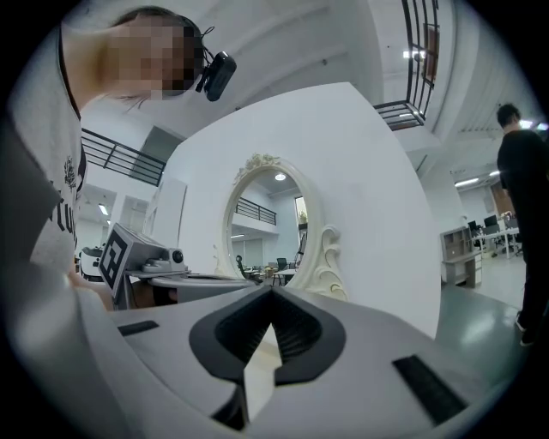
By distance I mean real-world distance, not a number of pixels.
(1) Please estimate how far the point at x=355, y=203 lies from the point at x=173, y=135. A rough figure will do. Answer in a sentence.
Solution: A straight line from the point at x=355, y=203 to the point at x=173, y=135 would be 4.75 m long.
(2) how far apart the point at x=163, y=191 and the point at x=164, y=185
A rough figure will do. Answer in a sentence.
Solution: The estimated distance from the point at x=164, y=185 to the point at x=163, y=191 is 0.06 m.
(3) What's the camera's distance to the point at x=371, y=238? A rough figure will do. Answer in a sentence.
Solution: The camera sees the point at x=371, y=238 at a depth of 0.34 m.
